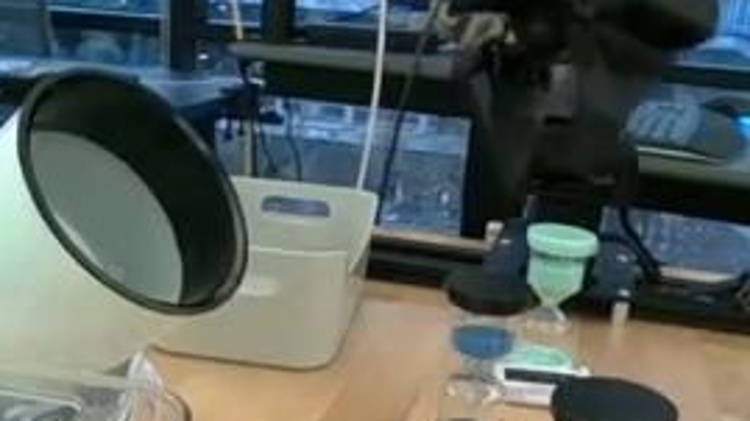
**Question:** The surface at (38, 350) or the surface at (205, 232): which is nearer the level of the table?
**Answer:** surface at (38, 350)

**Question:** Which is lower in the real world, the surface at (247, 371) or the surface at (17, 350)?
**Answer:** surface at (247, 371)

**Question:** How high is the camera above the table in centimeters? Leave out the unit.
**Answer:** 23.5

